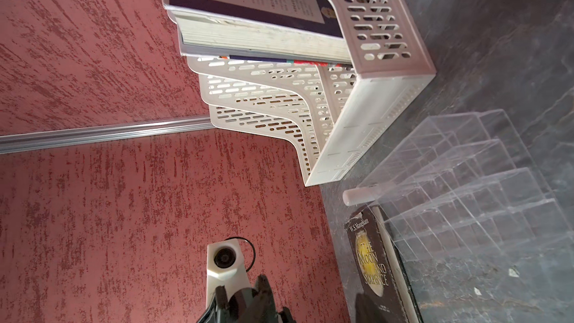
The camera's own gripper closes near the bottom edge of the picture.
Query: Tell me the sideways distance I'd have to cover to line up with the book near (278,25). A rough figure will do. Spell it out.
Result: Three centimetres to the left.
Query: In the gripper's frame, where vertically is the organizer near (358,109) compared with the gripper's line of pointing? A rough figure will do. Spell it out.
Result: Five centimetres up.
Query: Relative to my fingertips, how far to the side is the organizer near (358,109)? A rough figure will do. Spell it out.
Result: Six centimetres to the right.
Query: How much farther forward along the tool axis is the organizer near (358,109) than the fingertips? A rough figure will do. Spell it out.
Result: Twenty centimetres.
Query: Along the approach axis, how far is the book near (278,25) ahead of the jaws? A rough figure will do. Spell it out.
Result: Twenty centimetres.
